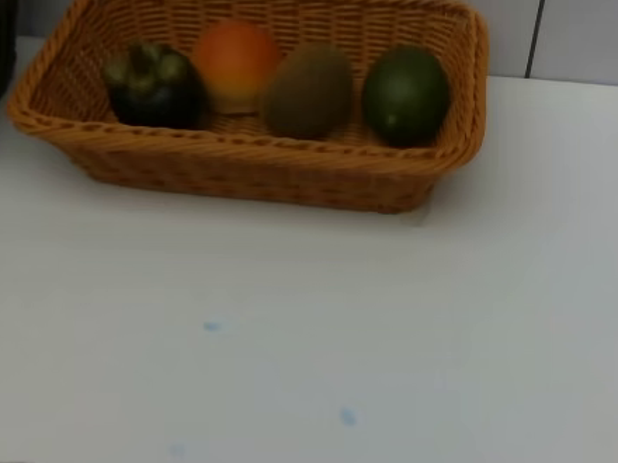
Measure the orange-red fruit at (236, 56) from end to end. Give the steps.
Actual size ≈ 6.5 cm
Edges: (212, 105), (252, 25)
Size in the image = √((252 - 212)² + (105 - 25)²) = 89 px
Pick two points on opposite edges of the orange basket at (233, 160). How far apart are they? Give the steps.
Actual size ≈ 29.4 cm
Edges: (25, 74), (483, 111)
Size in the image = √((483 - 25)² + (111 - 74)²) = 459 px
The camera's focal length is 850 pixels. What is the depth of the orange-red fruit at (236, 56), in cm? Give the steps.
Depth = focal length · actual size / size in the image = 850 · 6.5 / 89 = 62.1 cm
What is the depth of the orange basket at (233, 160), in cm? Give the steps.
Depth = focal length · actual size / size in the image = 850 · 29.4 / 459 = 54.4 cm
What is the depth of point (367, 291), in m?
0.53
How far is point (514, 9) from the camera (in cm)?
65.0
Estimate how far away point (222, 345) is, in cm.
49.5
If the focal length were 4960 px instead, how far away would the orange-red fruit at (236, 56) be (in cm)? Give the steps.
Depth = focal length · actual size / size in the image = 4960 · 6.5 / 89 = 362.2 cm
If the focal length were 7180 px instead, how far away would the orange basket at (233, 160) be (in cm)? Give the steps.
Depth = focal length · actual size / size in the image = 7180 · 29.4 / 459 = 459.9 cm
